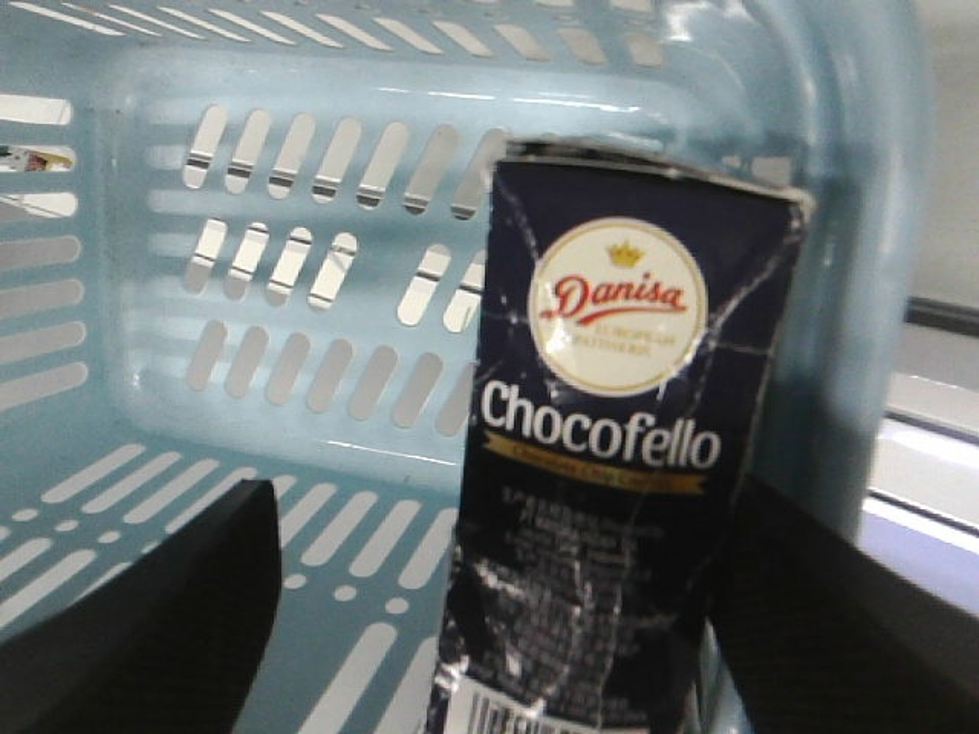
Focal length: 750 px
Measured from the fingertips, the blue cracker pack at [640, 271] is 0.051 m away.
